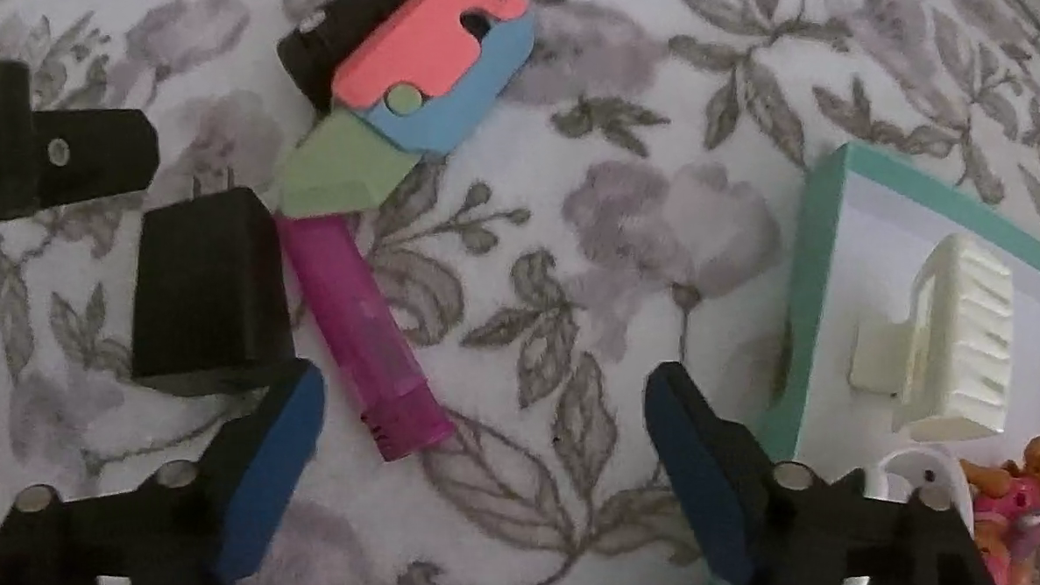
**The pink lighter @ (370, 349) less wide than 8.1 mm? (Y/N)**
N

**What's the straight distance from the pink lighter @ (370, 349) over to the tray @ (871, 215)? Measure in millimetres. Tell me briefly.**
Roughly 172 mm in a straight line.

